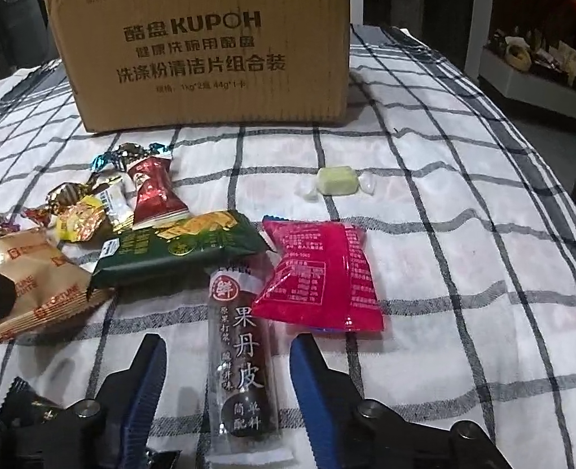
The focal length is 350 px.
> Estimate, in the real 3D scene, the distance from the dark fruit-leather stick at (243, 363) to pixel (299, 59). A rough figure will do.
~0.21 m
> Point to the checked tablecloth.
(448, 176)
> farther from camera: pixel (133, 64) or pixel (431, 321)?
pixel (133, 64)
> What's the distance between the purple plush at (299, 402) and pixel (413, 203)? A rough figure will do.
This image doesn't seem to have a purple plush in it.
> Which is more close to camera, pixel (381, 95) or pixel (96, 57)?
pixel (96, 57)
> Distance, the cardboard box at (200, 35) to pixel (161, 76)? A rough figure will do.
~0.05 m
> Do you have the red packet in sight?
yes
